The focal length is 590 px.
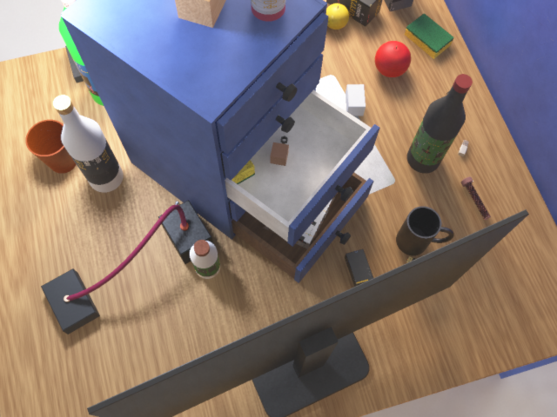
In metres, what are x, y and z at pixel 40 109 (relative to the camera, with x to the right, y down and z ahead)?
(-0.551, -0.231, 1.374)

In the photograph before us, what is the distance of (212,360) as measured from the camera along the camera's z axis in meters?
0.730

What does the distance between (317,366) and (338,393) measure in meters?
0.088

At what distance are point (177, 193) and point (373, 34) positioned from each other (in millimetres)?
638

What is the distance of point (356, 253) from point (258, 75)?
0.508 meters

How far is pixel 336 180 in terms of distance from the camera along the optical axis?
39.53 inches

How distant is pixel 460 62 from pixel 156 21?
33.21 inches

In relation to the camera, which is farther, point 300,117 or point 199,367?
point 300,117

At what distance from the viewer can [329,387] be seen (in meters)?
1.137

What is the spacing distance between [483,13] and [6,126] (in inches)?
44.11

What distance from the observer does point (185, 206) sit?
121.2 cm

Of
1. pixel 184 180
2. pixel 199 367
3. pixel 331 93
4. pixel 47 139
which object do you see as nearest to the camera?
pixel 199 367

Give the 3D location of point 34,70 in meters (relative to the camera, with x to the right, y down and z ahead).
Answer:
(-0.582, -0.329, 1.414)

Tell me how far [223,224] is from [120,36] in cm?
45.7

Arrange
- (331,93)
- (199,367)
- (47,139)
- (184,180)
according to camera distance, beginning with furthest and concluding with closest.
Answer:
(331,93)
(47,139)
(184,180)
(199,367)

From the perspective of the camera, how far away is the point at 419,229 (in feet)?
4.163

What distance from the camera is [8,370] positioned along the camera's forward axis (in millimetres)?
1150

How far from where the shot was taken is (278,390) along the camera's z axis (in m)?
1.133

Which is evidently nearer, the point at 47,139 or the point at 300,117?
the point at 300,117

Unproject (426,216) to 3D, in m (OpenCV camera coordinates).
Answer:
(0.300, 0.017, 1.207)

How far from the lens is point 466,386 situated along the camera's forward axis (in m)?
1.775

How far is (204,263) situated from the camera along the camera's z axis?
1.140 m
